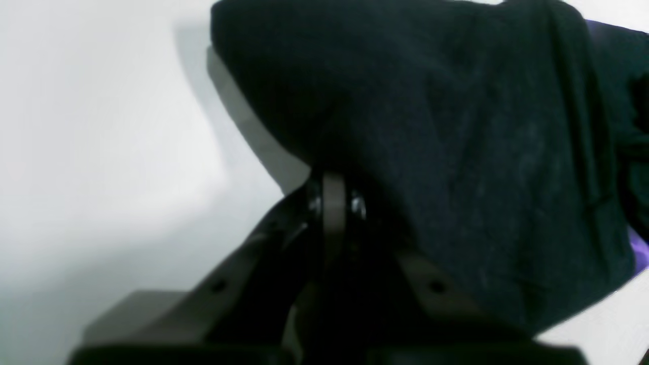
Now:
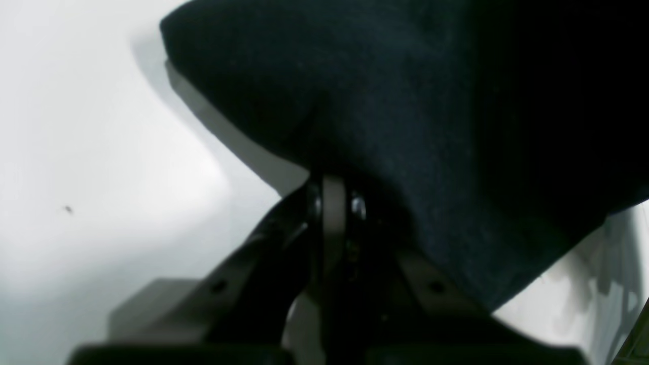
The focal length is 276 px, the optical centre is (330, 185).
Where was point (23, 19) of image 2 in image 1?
out of view
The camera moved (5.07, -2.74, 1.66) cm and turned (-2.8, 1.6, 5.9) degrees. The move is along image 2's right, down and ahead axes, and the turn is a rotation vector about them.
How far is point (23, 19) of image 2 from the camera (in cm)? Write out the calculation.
Match in image 1: out of view, so can't triangulate
Estimated depth ~ 8.4 cm
